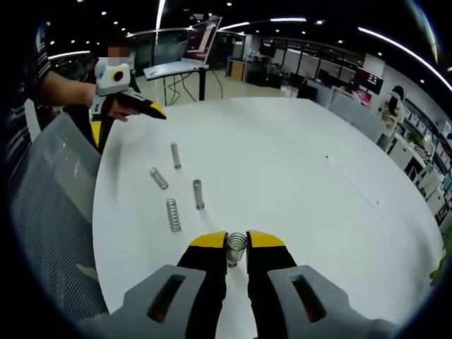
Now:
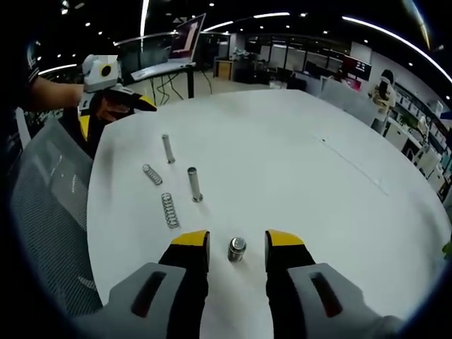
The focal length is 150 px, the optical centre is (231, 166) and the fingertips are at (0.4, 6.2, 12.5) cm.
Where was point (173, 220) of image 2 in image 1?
[176, 224]
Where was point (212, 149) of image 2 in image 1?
[217, 158]
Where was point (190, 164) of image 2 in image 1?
[195, 172]
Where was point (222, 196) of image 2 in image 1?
[223, 206]
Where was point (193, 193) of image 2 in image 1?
[196, 201]
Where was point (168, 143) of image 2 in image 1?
[176, 151]
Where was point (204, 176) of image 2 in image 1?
[208, 185]
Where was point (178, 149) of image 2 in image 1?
[185, 155]
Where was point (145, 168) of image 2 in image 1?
[152, 171]
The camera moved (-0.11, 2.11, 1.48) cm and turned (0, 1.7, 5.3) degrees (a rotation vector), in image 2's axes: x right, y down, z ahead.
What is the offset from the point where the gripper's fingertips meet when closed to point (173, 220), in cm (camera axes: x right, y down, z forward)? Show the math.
In image 1: (176, 224)
Lens distortion: too large to triangulate
Depth by eye ≈ 18.3 cm
Right of the camera ≈ -7.9 cm
Down from the camera ≈ 7.2 cm
Offset = (right, down, depth) − fingertips = (-7.9, 7.2, 18.3) − (0.4, 6.2, 12.5) = (-8.3, 1.0, 5.8) cm
If I closed now, would that point be between the fingertips? no
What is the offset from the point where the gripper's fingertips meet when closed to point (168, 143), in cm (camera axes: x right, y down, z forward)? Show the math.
In image 1: (176, 151)
Lens distortion: too large to triangulate
Depth by eye ≈ 24.4 cm
Right of the camera ≈ -11.1 cm
Down from the camera ≈ -4.1 cm
Offset = (right, down, depth) − fingertips = (-11.1, -4.1, 24.4) − (0.4, 6.2, 12.5) = (-11.5, -10.3, 11.9) cm
If I closed now, would that point be between the fingertips? no
